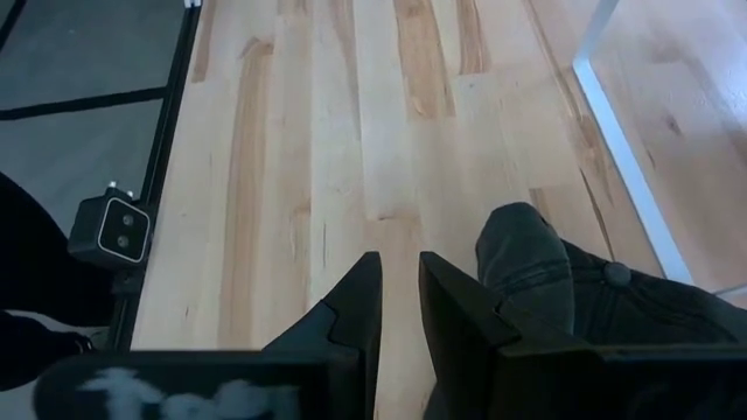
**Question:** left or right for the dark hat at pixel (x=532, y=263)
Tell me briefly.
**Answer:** Right, judging by the image.

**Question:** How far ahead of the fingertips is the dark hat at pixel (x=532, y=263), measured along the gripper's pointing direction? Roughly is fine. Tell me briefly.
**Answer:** Something like 102 mm.

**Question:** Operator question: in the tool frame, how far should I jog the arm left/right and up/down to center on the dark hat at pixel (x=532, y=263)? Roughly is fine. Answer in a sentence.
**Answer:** You'd move 84 mm right and 54 mm down.

